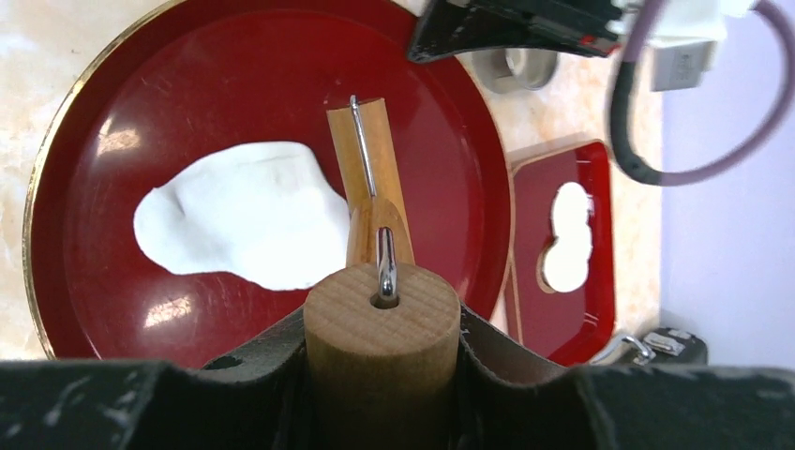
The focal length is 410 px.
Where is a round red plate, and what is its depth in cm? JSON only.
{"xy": [227, 74], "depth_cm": 22.2}
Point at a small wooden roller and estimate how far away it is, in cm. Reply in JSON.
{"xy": [382, 309], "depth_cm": 8.6}
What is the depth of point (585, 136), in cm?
42.7
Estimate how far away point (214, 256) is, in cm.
22.7
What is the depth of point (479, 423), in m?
0.066
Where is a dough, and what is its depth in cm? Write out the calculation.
Pixel: (244, 217)
Edge pixels: (241, 144), (241, 277)
Size in pixels = 277 - 144 = 133 px
True size ≈ 7.6 cm
Depth = focal length * true size / size in pixels = 410 * 7.6 / 133 = 23.4 cm
